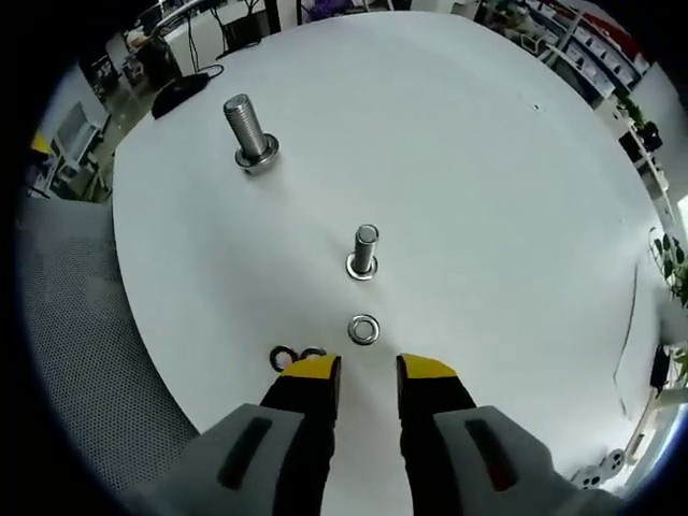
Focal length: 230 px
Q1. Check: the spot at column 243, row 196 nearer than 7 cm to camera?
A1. No.

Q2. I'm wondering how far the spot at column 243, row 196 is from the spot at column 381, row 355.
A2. Measured in 3D, the distance from the spot at column 381, row 355 to the spot at column 243, row 196 is 15.3 cm.

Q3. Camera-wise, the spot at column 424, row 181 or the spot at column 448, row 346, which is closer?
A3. In the comparison between the spot at column 424, row 181 and the spot at column 448, row 346, the closer to the camera is the spot at column 448, row 346.

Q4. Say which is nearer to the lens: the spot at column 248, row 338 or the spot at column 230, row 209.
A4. In the depth comparison of the spot at column 248, row 338 and the spot at column 230, row 209, the closer one is the spot at column 248, row 338.

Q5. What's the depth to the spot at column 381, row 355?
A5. The spot at column 381, row 355 sits 13.1 cm from the camera.

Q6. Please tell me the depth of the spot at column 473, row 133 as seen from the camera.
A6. Measured from the camera, the spot at column 473, row 133 is 18.7 cm away.

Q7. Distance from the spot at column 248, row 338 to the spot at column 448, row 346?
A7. The spot at column 248, row 338 lies at a distance from the spot at column 448, row 346 of about 13.1 cm.

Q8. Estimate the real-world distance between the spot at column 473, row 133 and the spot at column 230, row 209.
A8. The straight-line distance between the spot at column 473, row 133 and the spot at column 230, row 209 is 23.7 cm.

